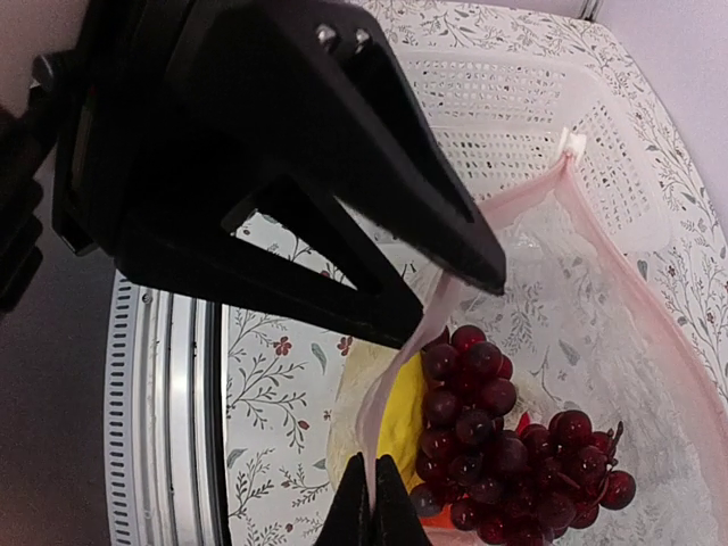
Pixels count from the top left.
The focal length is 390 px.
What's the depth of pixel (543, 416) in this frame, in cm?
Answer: Roughly 34.0 cm.
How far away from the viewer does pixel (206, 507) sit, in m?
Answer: It's about 0.307 m away.
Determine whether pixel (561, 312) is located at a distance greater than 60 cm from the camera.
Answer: no
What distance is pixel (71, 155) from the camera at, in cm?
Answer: I'd say 7.2 cm.
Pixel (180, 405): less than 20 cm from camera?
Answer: no
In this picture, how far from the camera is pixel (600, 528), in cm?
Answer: Pixel (600, 528) sits about 29.0 cm away.
